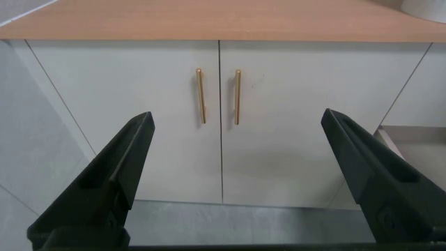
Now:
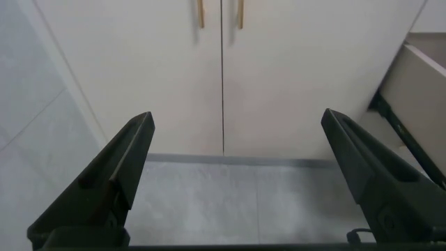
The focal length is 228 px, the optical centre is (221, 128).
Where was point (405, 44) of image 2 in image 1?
[378, 129]
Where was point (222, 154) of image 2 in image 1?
[221, 200]
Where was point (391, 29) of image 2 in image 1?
[366, 123]
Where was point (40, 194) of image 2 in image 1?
out of view
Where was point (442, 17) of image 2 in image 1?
[406, 116]
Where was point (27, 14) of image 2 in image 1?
[52, 107]
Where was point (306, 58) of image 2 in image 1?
[294, 140]
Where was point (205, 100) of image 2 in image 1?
[206, 166]
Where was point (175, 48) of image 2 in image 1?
[180, 131]
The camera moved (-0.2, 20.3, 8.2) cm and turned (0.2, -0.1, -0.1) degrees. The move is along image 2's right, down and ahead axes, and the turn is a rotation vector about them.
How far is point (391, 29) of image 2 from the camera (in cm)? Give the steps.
Match in image 1: (366, 123)
Lens distortion: small
With the camera's turn undone = (366, 123) rotated by (-0.2, 0.1, 0.1) degrees = (367, 124)
Disparity in y = 124 − 29 = 95 px
Pixels from centre = 124 − 128 = -4 px
Depth = (focal length × move down − pixels from centre × move ahead) ÷ disparity = (228 × 20.3 − (-4) × 8.2) ÷ 95 = (4628.4 − (-32.8)) ÷ 95 = 4661.2 ÷ 95 = 49.1 cm
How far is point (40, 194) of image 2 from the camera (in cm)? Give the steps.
Match in image 1: out of view, so can't triangulate
Depth ≈ 57.7 cm
